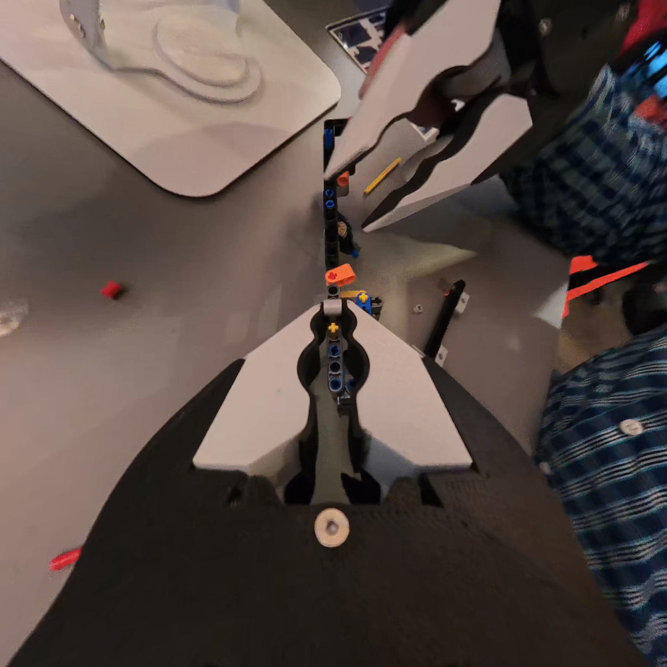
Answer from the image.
**quick q: pixel (500, 212) farther from cam than pixel (262, 101)?**
Yes

**quick q: pixel (640, 143) farther from cam than pixel (450, 14)?**
Yes

**quick q: pixel (363, 560) farther from cam than pixel (466, 147)?**
No

**Estimate the distance between the camera and pixel (421, 305). Measure in cm. Say it as you would aloud.**
Twenty-five centimetres

**What's the as-the-crow-flies distance from pixel (363, 560) to pixel (466, 147)? Measure in cm. Say it as you would aloud.**
Eighteen centimetres

